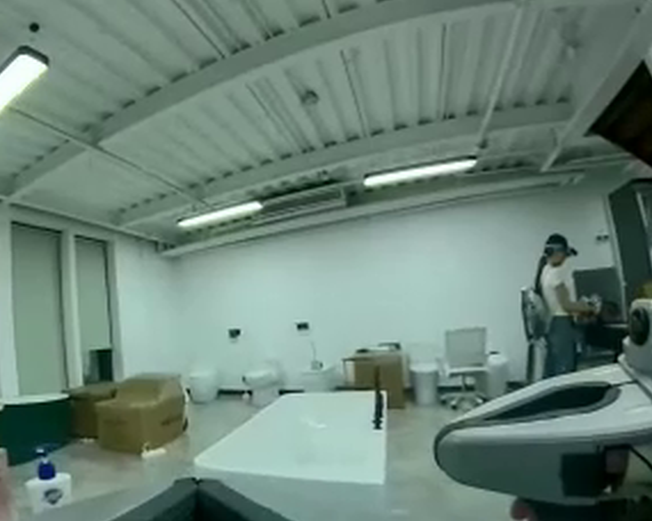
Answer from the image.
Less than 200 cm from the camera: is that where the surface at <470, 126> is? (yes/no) No
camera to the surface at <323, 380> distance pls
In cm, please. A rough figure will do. 448 cm
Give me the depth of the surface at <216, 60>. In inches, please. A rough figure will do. 87 in
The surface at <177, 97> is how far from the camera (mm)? 2270 mm
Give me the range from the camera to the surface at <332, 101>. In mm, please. 3087 mm
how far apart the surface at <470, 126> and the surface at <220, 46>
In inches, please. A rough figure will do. 102 in
